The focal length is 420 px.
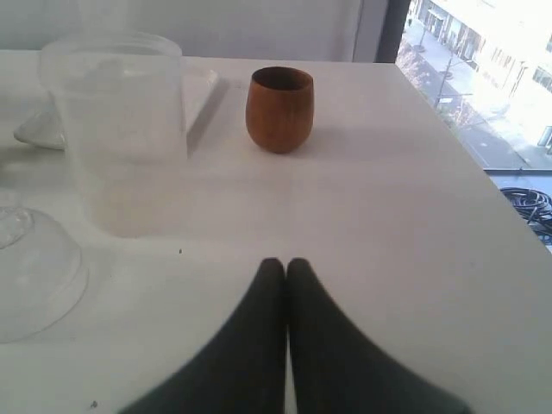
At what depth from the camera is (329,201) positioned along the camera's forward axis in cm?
41.5

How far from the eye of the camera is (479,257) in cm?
36.4

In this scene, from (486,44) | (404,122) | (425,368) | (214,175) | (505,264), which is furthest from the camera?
(486,44)

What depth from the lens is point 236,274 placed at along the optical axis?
33.1 centimetres

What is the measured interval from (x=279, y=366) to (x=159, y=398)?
0.019 metres

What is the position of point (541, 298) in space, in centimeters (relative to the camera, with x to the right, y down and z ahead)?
(20.5, 8.5, 33.0)

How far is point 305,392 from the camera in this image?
7.5 cm

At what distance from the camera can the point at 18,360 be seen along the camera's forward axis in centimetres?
26.3

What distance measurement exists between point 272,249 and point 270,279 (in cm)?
25.6

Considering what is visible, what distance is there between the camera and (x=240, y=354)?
7.1cm

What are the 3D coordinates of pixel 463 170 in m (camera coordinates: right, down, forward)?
(0.209, -0.021, 0.475)

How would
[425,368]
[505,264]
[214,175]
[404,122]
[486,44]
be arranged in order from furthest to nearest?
[486,44] → [404,122] → [214,175] → [505,264] → [425,368]

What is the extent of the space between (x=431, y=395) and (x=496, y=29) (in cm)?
240.0

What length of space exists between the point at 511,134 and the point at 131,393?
7.475 ft

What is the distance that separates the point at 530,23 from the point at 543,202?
80.0cm

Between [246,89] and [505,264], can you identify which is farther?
[246,89]

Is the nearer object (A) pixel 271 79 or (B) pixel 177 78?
(B) pixel 177 78

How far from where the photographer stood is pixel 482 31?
2135 millimetres

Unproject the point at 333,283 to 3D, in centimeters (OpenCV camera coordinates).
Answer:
(4.5, 7.3, 33.0)

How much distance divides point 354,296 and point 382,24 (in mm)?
729

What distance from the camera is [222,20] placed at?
0.718 metres

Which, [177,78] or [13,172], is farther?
[13,172]

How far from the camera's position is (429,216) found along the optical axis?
0.404 metres
